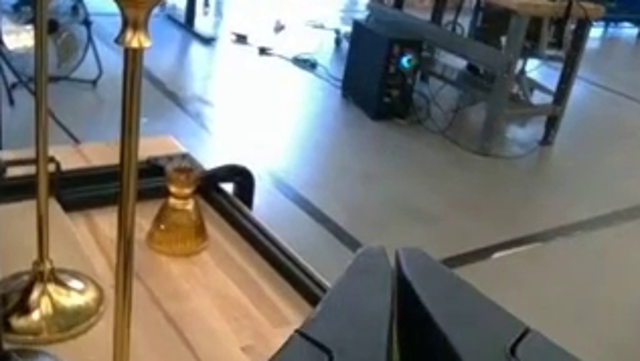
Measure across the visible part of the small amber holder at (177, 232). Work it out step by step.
Physical span ≈ 10.0 cm
Edges: (178, 165), (178, 256)
Apparent span = 256 - 165 = 91 px
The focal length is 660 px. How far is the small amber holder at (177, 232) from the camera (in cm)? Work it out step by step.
Depth = focal length · physical span / apparent span = 660 · 10.0 / 91 = 72.5 cm
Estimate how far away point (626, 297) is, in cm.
246.0
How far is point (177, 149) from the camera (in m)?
0.942
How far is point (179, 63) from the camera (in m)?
4.183
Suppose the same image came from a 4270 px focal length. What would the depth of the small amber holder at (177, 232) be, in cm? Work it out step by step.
Depth = focal length · physical span / apparent span = 4270 · 10.0 / 91 = 469.2 cm
